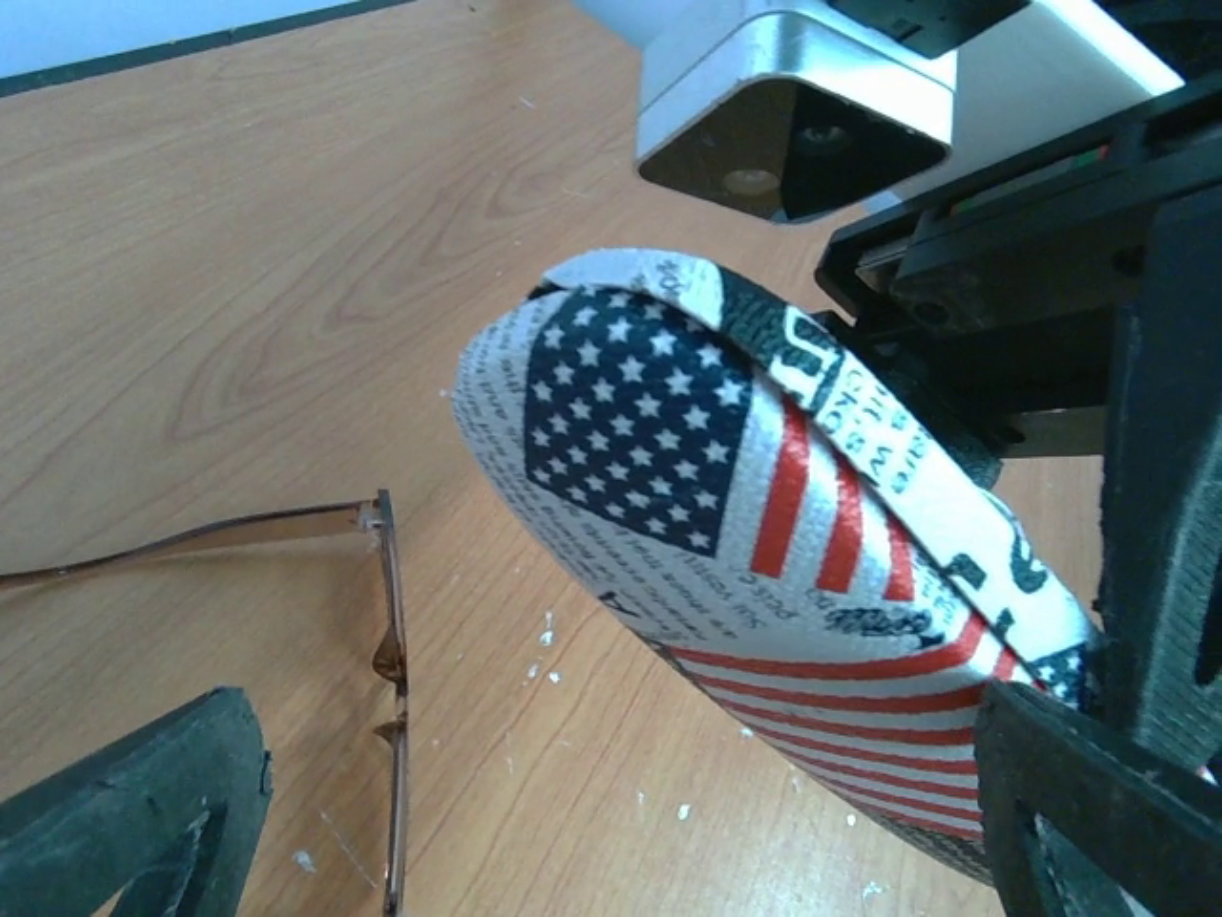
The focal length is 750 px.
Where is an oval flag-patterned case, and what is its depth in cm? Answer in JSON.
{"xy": [715, 467], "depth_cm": 7.9}
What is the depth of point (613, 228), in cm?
50.8
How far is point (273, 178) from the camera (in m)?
0.402
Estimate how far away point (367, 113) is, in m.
0.473
